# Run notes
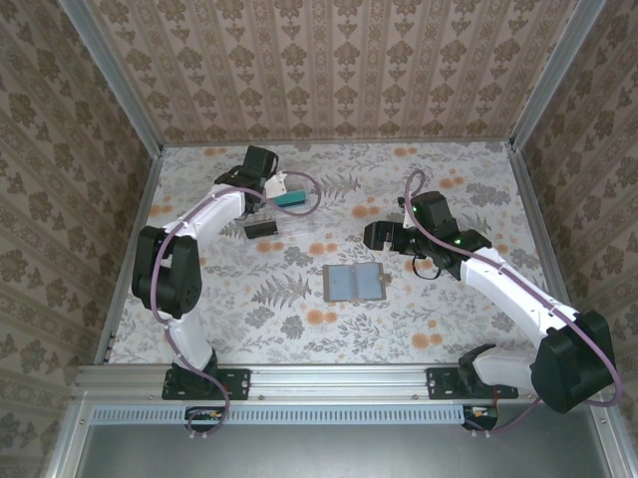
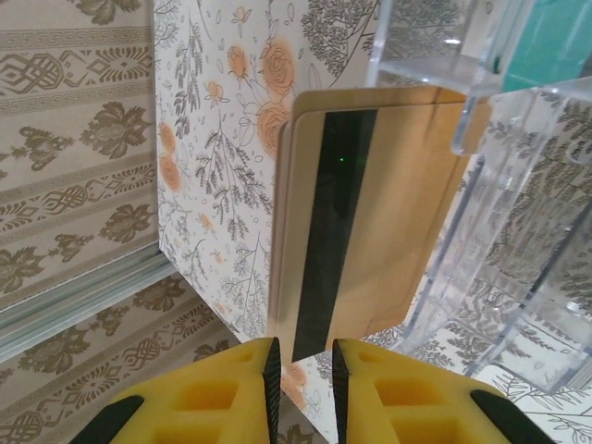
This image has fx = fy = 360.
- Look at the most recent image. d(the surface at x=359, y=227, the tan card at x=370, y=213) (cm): 0.5
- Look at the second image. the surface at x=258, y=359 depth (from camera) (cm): 7.8
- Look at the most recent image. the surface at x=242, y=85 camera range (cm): 25.2
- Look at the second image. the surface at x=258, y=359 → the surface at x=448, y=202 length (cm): 6.9
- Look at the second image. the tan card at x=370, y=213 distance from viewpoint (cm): 9.4
